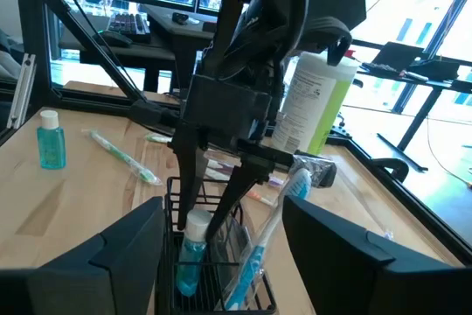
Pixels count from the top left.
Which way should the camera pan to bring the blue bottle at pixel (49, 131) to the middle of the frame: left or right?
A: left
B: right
A
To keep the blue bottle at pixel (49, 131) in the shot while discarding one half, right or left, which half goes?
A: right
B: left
A
